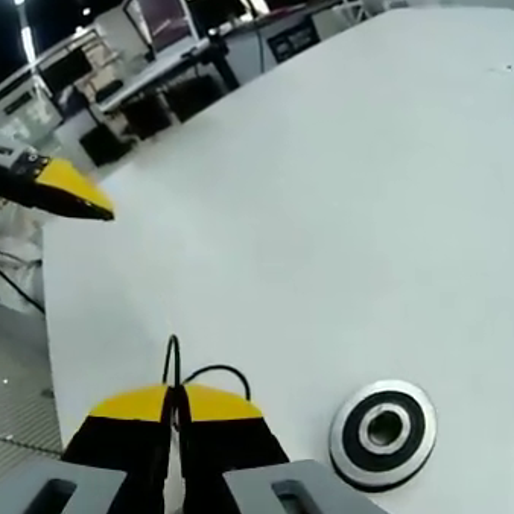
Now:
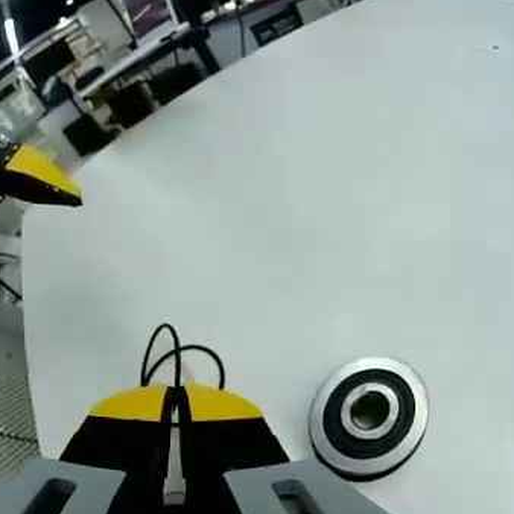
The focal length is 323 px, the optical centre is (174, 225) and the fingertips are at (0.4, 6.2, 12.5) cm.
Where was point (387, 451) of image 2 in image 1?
[399, 465]
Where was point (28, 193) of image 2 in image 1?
[57, 206]
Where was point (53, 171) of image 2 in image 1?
[84, 185]
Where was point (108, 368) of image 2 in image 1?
[131, 382]
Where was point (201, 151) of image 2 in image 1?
[223, 170]
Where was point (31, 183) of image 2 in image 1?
[61, 196]
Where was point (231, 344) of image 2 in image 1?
[253, 361]
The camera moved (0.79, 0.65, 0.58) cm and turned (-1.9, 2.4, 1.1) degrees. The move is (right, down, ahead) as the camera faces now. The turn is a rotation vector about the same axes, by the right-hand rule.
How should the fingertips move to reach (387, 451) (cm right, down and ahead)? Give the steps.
Match in image 1: (399, 465)
Lens distortion: too large to triangulate
Depth ≈ 6.2 cm
Right of the camera ≈ 6.4 cm
Down from the camera ≈ 6.8 cm
Offset = (right, down, depth) − fingertips = (6.4, 6.8, 6.2) − (0.4, 6.2, 12.5) = (6.0, 0.6, -6.3) cm
Between the fingers? no
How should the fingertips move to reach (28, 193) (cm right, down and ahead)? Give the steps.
Match in image 1: (57, 206)
Lens distortion: too large to triangulate
Depth ≈ 16.2 cm
Right of the camera ≈ -7.9 cm
Down from the camera ≈ -1.7 cm
Offset = (right, down, depth) − fingertips = (-7.9, -1.7, 16.2) − (0.4, 6.2, 12.5) = (-8.3, -7.9, 3.7) cm
Between the fingers? no
